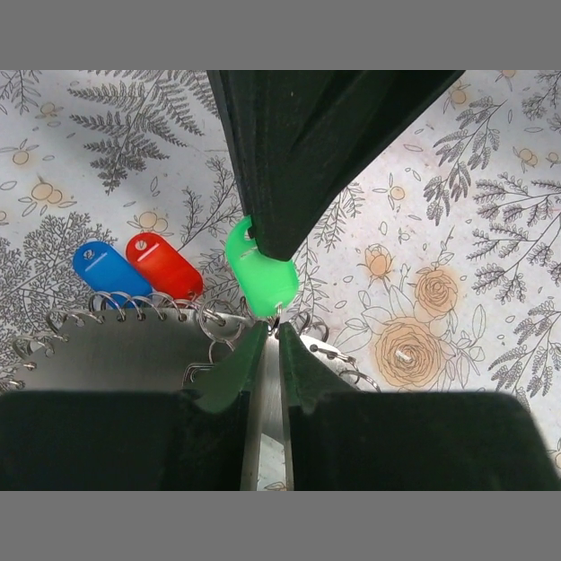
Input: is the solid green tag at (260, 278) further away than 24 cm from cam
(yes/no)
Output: no
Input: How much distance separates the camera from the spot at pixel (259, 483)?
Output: 17.3 cm
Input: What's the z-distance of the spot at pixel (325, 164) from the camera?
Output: 10.2 cm
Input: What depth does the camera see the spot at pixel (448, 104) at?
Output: 23.6 cm
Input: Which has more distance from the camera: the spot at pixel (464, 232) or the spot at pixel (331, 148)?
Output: the spot at pixel (464, 232)
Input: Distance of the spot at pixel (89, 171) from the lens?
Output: 19.8 cm
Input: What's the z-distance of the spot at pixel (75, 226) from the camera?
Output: 19.0 cm
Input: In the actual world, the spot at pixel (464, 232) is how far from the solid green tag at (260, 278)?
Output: 15.5 cm
